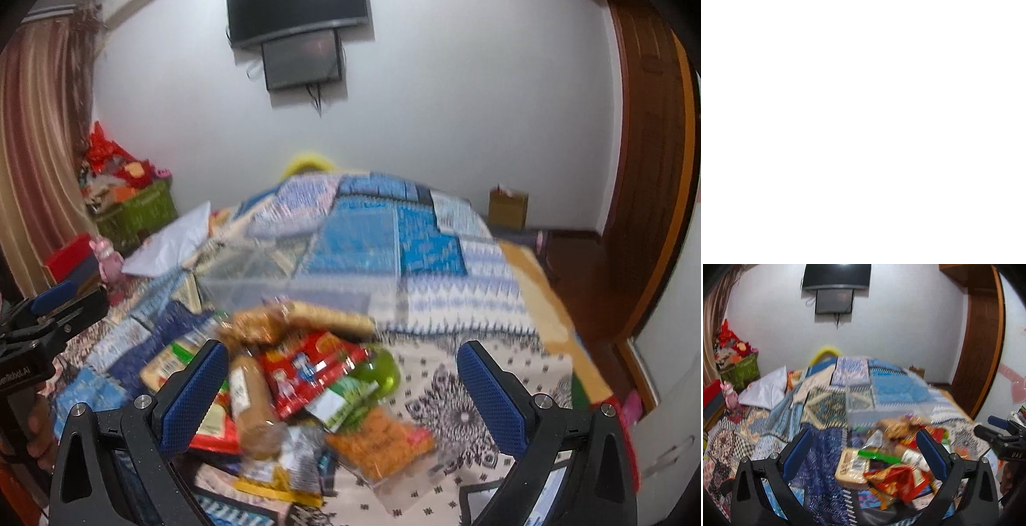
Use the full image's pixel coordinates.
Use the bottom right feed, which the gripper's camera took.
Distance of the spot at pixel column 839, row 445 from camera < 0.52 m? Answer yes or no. Yes.
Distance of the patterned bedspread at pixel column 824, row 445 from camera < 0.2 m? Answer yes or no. No.
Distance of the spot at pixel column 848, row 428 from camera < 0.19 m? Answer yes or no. No.
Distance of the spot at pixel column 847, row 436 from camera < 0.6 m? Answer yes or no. Yes.
